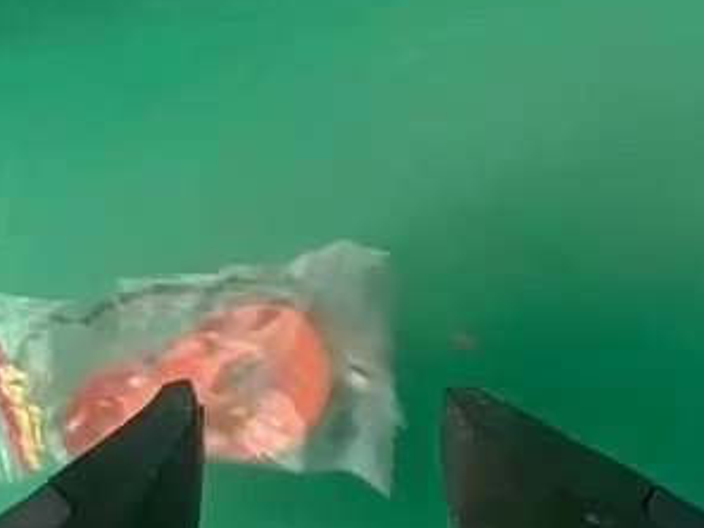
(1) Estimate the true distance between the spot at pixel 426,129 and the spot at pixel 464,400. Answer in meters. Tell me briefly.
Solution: From the spot at pixel 426,129 to the spot at pixel 464,400 it is 0.046 m.
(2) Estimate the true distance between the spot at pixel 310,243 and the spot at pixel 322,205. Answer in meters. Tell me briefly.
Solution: From the spot at pixel 310,243 to the spot at pixel 322,205 it is 0.006 m.
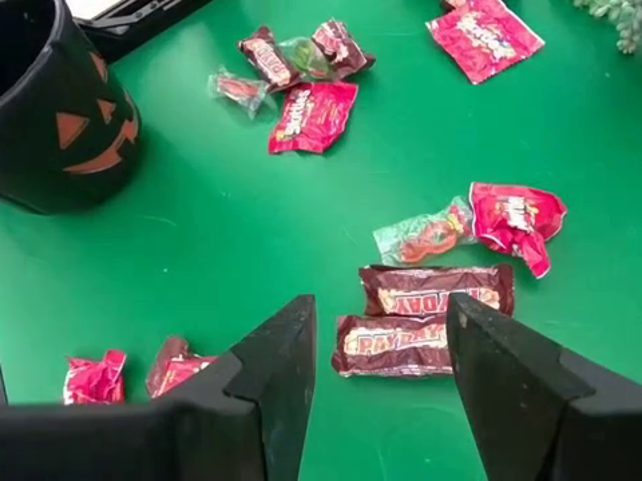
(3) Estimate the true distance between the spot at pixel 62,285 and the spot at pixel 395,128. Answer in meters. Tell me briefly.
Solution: From the spot at pixel 62,285 to the spot at pixel 395,128 it is 0.325 m.
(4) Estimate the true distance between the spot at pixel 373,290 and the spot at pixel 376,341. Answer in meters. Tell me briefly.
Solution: From the spot at pixel 373,290 to the spot at pixel 376,341 it is 0.036 m.
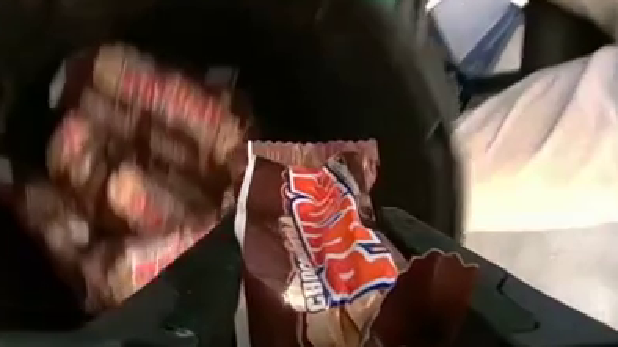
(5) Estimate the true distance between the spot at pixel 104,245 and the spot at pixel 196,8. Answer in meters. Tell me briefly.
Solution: From the spot at pixel 104,245 to the spot at pixel 196,8 it is 0.104 m.
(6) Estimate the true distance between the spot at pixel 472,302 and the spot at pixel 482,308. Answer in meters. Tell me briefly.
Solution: From the spot at pixel 472,302 to the spot at pixel 482,308 it is 0.002 m.
